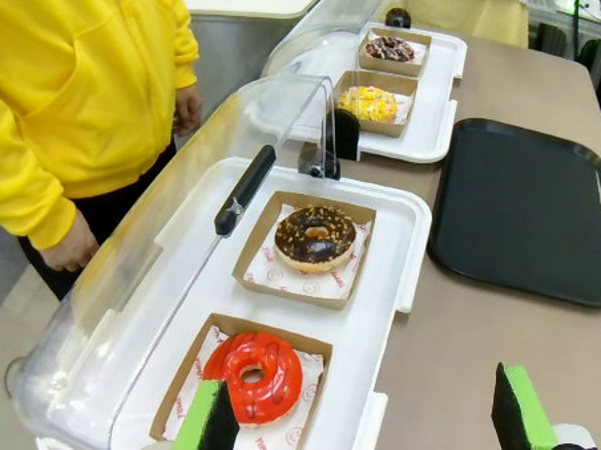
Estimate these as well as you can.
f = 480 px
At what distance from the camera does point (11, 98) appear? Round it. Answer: Depth: 48 cm.
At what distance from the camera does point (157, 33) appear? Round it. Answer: Depth: 60 cm.
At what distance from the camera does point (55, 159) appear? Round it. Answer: Depth: 57 cm.
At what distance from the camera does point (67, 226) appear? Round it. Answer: Depth: 53 cm.
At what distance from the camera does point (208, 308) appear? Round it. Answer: Depth: 52 cm.
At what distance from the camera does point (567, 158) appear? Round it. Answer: Depth: 69 cm.
